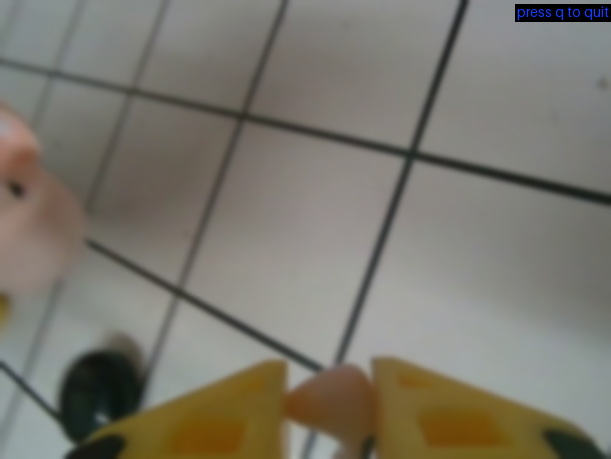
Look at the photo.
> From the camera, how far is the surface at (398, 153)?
roughly 204mm
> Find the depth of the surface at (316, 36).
roughly 238mm
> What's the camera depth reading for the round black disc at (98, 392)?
roughly 249mm
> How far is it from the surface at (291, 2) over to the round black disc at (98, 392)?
roughly 229mm
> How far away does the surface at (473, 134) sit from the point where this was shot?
roughly 189mm
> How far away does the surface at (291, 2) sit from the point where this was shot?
roughly 251mm
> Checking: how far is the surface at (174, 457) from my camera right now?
roughly 60mm
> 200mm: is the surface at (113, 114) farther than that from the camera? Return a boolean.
true
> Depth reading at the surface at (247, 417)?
roughly 69mm
